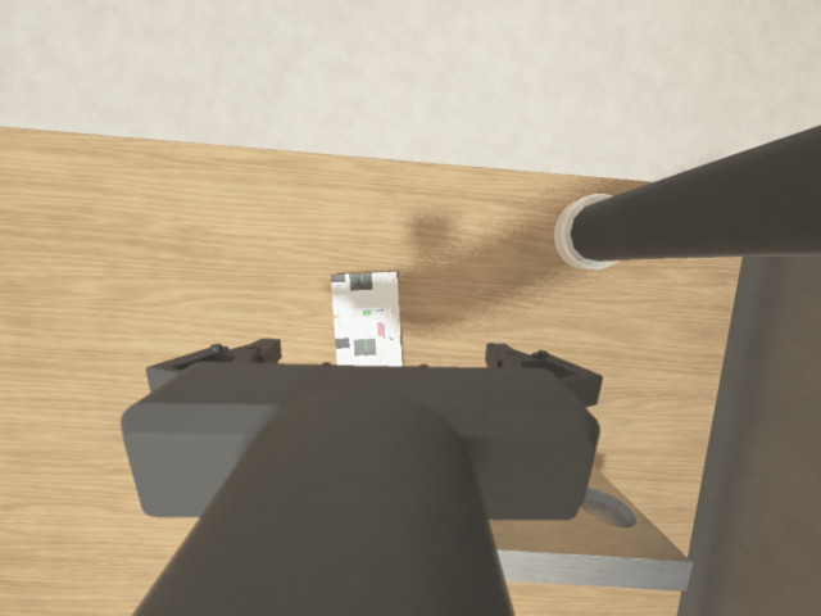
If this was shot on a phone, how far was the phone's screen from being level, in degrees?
7 deg
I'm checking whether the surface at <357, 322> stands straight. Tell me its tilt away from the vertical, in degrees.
90 deg
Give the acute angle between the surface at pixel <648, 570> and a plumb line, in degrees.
90 deg
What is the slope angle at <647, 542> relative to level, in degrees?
90 deg
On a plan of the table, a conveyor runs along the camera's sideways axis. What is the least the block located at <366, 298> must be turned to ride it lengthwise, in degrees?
87 deg
